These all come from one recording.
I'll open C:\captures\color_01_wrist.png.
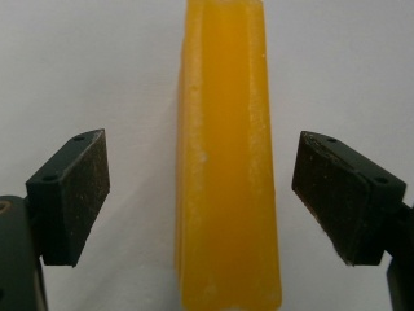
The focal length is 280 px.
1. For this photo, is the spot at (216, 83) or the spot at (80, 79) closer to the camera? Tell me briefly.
The spot at (216, 83), I think.
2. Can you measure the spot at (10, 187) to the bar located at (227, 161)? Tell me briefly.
Approximately 4.9 inches.
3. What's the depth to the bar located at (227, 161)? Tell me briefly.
Approximately 3.5 inches.
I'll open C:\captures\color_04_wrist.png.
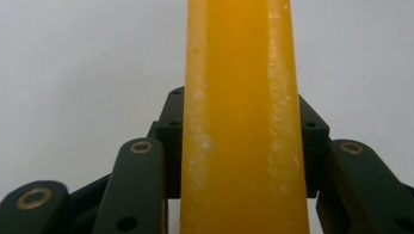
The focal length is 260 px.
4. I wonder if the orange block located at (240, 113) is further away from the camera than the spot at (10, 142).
nope
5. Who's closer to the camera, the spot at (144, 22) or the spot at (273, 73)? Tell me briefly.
The spot at (273, 73).
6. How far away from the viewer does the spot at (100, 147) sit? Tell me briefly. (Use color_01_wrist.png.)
3.8 inches or so.
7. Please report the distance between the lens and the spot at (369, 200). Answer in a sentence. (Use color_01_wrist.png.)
Its depth is about 3.0 inches.
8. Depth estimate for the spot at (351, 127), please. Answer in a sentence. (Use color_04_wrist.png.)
I'd say 6.9 inches.
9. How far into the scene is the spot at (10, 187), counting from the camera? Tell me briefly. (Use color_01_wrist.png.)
5.6 inches from the camera.
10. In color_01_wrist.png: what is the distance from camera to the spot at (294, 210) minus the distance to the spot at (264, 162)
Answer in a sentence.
My estimate is 2.7 inches.
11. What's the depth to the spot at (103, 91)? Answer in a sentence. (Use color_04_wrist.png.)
It's roughly 6.8 inches from the lens.
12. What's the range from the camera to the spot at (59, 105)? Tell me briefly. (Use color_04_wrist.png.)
Close to 6.6 inches.
